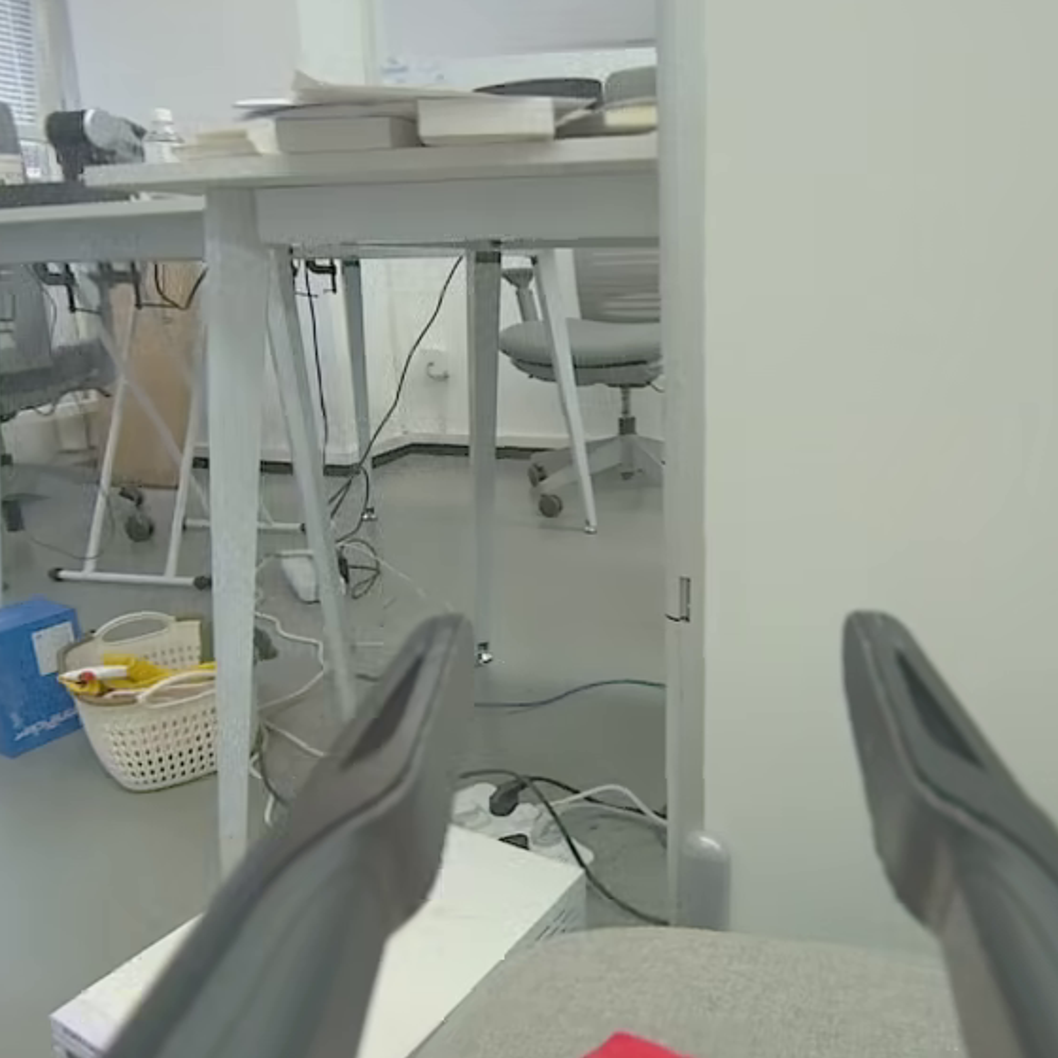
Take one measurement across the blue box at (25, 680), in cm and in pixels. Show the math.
Physical span: about 21.3 cm
Edges: (6, 607), (42, 742)
Span in the image = sqrt((42 - 6)^2 + (742 - 607)^2) = 140 px
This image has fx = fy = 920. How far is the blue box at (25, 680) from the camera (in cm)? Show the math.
Distance from the camera = focal length * physical span / span in the image = 920 * 21.3 / 140 = 140.0 cm
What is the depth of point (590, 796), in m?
1.229
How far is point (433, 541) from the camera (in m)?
2.371
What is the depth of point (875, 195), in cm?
51.7
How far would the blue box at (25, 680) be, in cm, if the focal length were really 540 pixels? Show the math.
Distance from the camera = focal length * physical span / span in the image = 540 * 21.3 / 140 = 82.2 cm
